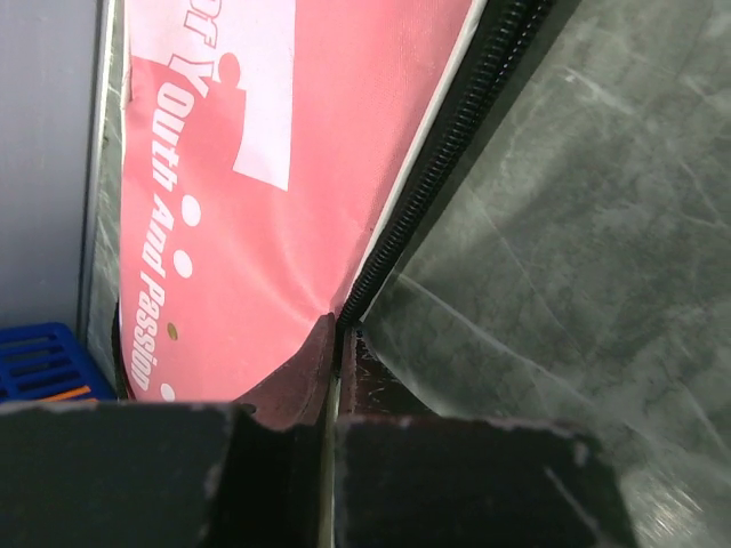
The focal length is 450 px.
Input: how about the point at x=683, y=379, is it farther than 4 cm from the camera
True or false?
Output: True.
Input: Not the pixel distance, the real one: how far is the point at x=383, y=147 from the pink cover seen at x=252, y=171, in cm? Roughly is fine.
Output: 6 cm.
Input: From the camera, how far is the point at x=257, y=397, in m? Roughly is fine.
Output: 0.08 m.
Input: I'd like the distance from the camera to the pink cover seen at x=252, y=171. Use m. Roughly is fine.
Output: 0.16 m.
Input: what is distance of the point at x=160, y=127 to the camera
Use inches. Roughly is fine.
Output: 7 in.
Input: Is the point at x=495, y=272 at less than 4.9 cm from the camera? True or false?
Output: False.
